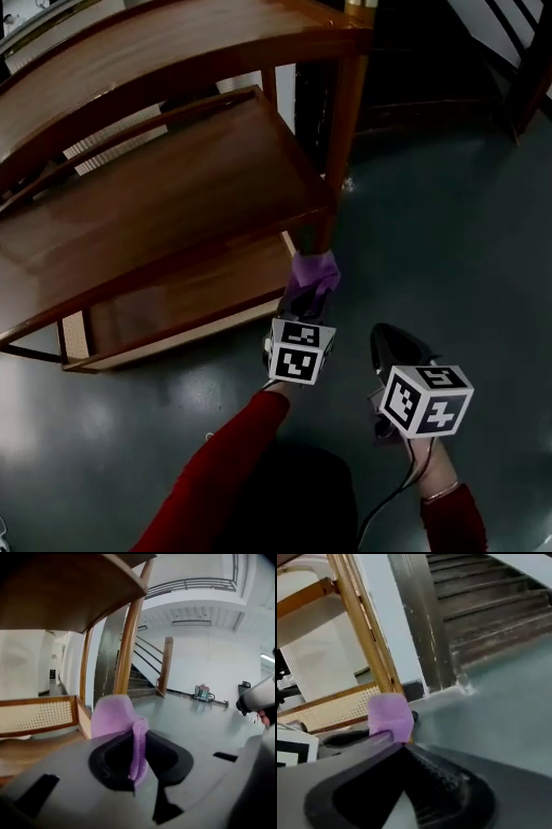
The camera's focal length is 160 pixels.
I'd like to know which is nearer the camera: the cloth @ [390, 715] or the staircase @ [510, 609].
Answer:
cloth
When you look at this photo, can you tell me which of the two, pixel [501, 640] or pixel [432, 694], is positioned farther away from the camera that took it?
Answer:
pixel [501, 640]
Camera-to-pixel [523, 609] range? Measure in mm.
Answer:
1002
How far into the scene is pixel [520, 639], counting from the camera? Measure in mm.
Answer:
850
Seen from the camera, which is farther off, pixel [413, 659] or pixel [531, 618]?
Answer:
pixel [531, 618]
